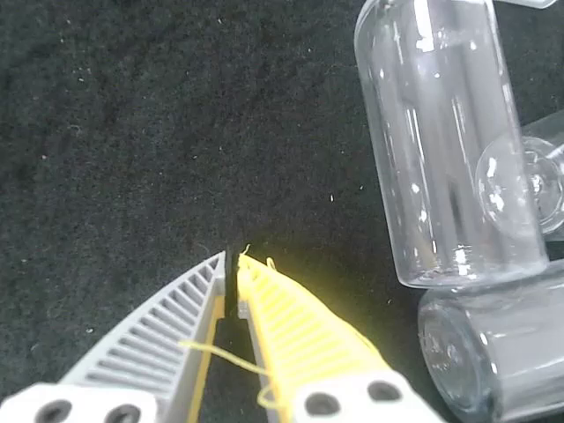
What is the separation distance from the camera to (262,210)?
5.64 inches

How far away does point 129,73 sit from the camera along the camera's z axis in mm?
146

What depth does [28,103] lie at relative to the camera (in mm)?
143

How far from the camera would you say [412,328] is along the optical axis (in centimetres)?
14.1

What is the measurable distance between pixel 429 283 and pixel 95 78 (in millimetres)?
133

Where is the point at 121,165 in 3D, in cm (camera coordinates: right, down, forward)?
(-5.4, -1.4, 14.2)

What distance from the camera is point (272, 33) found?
151mm

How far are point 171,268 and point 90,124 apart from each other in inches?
2.32

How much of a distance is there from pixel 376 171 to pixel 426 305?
49 mm

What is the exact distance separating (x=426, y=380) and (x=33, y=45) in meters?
0.184

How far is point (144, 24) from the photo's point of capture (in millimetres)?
149

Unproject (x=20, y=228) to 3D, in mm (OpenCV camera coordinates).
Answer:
(-87, 8, 138)

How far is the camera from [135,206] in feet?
0.463

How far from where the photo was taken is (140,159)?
143 mm

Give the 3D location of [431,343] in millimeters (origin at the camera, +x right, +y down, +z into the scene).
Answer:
(53, 46, 133)

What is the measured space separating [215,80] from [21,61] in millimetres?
70

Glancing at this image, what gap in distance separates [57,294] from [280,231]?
0.079 meters

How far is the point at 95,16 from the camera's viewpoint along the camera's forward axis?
148mm
